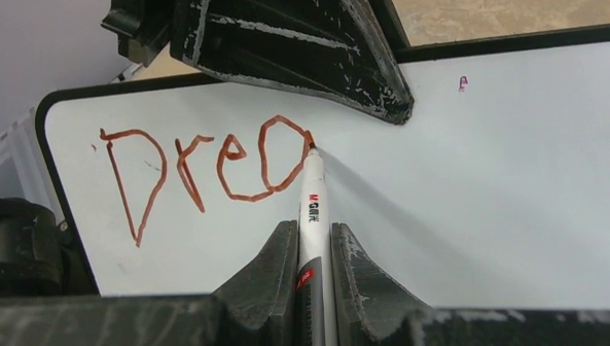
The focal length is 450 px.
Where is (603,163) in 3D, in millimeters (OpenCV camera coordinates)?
(106, -3, 154)

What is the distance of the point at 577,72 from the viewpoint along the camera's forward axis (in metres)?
0.147

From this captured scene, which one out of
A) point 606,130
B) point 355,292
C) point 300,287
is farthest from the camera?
point 606,130

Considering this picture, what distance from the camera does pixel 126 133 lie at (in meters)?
0.205

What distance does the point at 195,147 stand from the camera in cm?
19.7

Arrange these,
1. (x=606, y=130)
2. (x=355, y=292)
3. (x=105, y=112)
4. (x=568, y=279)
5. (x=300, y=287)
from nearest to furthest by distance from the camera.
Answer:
1. (x=355, y=292)
2. (x=300, y=287)
3. (x=606, y=130)
4. (x=568, y=279)
5. (x=105, y=112)

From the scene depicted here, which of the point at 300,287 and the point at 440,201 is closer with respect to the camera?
the point at 300,287

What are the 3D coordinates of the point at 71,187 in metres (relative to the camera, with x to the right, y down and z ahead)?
(-0.120, 0.007, 0.233)

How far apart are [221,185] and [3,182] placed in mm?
485

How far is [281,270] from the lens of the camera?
99mm

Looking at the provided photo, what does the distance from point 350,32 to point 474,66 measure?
4.8 centimetres

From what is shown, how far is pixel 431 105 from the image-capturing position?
16.7 centimetres

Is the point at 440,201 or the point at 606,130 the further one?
the point at 440,201

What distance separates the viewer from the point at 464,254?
7.19 inches

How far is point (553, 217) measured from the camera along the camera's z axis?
0.545 feet

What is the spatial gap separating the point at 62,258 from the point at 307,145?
283 millimetres

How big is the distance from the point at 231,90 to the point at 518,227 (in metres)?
0.126

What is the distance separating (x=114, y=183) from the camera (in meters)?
0.221

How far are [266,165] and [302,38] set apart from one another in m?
0.061

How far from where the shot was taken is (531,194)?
6.54 inches

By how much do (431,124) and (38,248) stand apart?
306 mm

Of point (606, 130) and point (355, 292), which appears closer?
point (355, 292)

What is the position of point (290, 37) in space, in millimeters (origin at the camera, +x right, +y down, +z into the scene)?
(-5, -47, 152)
